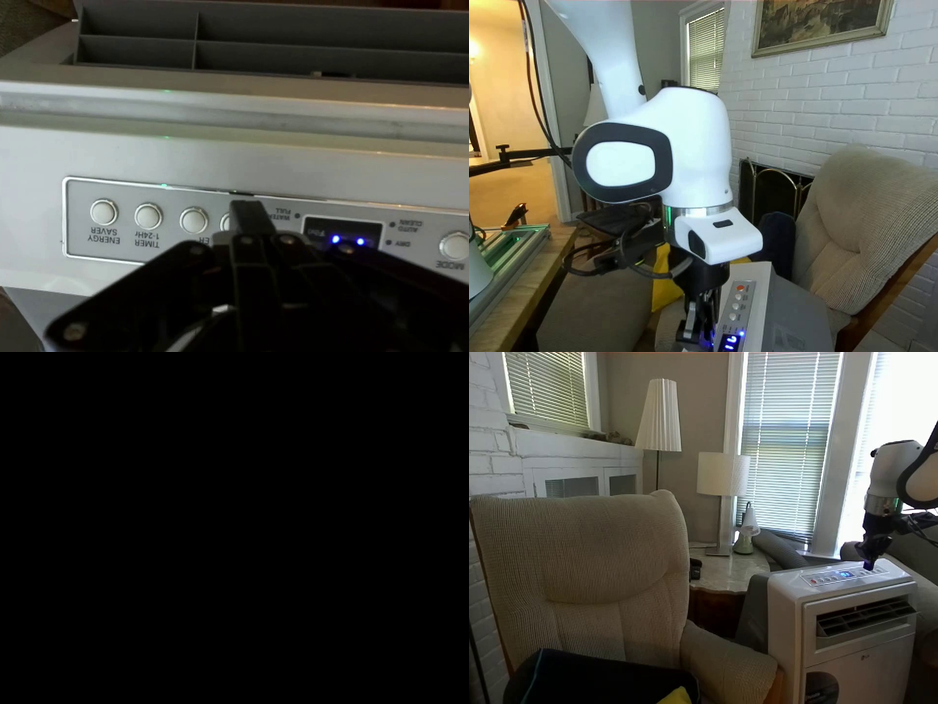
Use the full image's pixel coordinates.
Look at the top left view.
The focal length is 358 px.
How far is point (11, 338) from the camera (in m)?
1.221
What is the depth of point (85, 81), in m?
0.204
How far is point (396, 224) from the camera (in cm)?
18.8
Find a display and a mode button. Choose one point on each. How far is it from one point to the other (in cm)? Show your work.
Display: at (321, 228), depth: about 19.3 cm
Mode button: at (456, 246), depth: about 18.7 cm
Difference in the image plane: about 6.8 cm
Depth difference = 19.3 - 18.7 = 0.6 cm
Total distance = sqrt(difference in the image plane^2 + depth difference^2) = sqrt(6.8^2 + 0.6^2) = 6.8 cm
